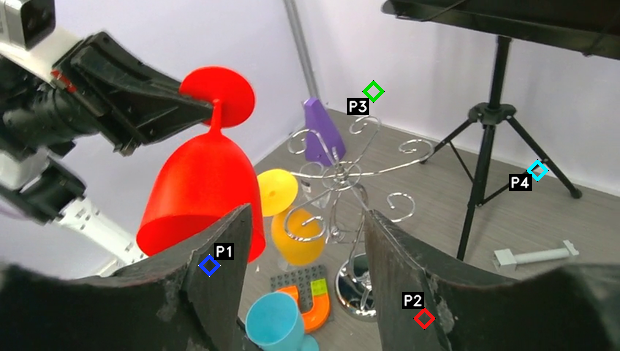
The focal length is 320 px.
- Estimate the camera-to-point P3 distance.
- 100.8 centimetres
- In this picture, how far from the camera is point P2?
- 6.9 centimetres
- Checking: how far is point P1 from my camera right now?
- 9.0 centimetres
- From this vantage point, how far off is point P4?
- 75.7 centimetres
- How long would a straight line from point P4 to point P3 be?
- 49.9 centimetres
